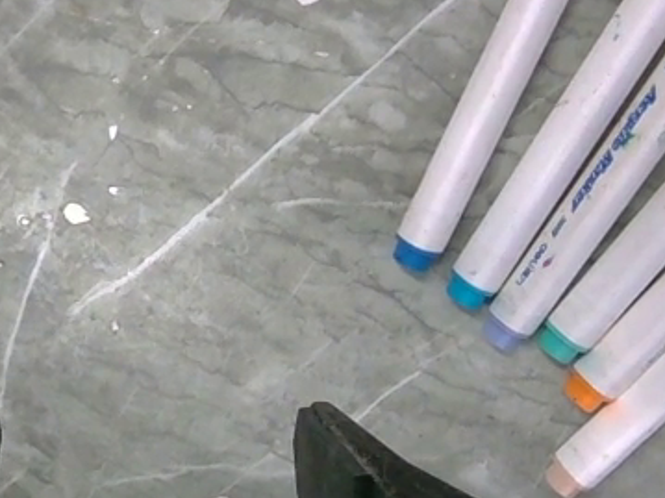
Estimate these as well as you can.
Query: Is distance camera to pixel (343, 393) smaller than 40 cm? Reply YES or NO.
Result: YES.
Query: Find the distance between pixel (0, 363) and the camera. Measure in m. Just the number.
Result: 0.260
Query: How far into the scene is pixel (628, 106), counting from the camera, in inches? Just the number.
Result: 8.6
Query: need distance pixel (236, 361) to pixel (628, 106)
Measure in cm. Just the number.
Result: 12.6
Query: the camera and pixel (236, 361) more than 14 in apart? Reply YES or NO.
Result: NO.
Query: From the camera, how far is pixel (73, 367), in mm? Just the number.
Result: 256
